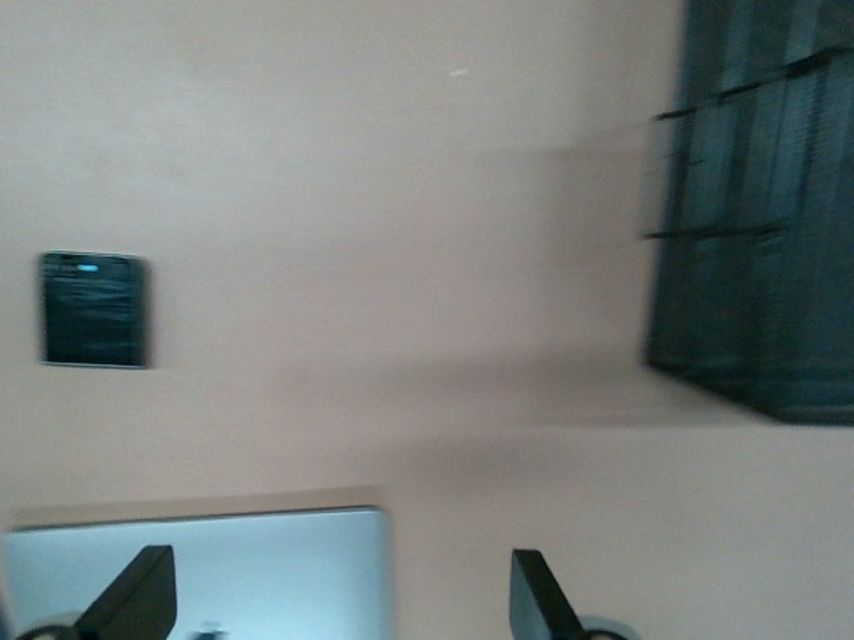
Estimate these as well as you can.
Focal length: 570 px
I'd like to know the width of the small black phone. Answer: Roughly 75 millimeters.
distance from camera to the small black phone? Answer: Maybe 418 millimeters.
